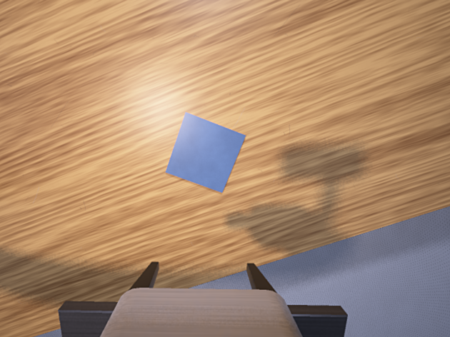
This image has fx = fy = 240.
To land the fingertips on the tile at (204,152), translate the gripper 1 mm right, 45 mm up and 280 mm forward.
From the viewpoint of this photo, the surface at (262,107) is 385 mm away.
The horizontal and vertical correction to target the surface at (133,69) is 109 mm left and 170 mm up.
